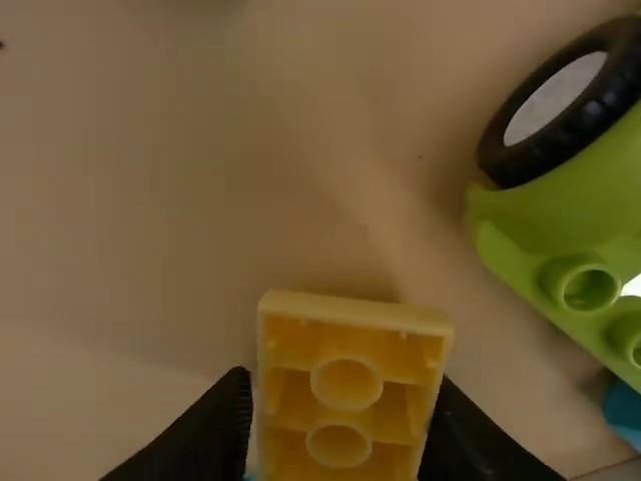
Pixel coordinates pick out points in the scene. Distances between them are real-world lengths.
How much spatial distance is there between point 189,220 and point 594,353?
83mm

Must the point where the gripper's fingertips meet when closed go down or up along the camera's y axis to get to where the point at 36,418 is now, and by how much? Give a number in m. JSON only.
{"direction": "down", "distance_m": 0.020}

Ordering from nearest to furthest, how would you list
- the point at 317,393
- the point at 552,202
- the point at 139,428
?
the point at 552,202 → the point at 317,393 → the point at 139,428

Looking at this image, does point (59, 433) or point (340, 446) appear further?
point (59, 433)

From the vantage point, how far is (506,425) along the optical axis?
102mm

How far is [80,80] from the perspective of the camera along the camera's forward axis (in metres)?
0.076

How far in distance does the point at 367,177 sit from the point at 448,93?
0.021 meters

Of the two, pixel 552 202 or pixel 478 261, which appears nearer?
pixel 552 202

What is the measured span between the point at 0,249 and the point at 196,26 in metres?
0.075

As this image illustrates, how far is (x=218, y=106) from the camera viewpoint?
0.076 meters

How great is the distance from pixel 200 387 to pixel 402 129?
86 millimetres

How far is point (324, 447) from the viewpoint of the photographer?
81 mm

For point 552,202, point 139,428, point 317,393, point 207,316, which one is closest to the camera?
point 552,202

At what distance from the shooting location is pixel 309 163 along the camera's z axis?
0.258 feet

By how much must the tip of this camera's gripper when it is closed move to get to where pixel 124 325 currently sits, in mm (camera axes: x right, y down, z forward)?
(-54, -13, 7)

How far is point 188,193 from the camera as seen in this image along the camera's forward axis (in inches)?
3.32

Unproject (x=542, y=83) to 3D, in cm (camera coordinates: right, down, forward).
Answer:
(3.4, -2.5, 6.1)

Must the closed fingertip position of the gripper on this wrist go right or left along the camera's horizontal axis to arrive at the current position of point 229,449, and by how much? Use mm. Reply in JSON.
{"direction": "left", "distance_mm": 20}

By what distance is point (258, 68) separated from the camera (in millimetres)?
72

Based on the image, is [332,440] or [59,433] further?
[59,433]

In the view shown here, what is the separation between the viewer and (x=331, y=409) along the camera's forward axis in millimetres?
78

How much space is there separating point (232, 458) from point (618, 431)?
0.273 ft

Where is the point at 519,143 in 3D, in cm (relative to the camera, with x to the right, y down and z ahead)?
(2.7, -1.4, 5.5)

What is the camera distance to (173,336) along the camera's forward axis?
0.101m

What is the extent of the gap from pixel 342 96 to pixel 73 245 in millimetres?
72

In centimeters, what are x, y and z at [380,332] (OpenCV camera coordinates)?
(1.0, 1.6, 7.3)

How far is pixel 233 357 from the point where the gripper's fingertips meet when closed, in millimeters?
27
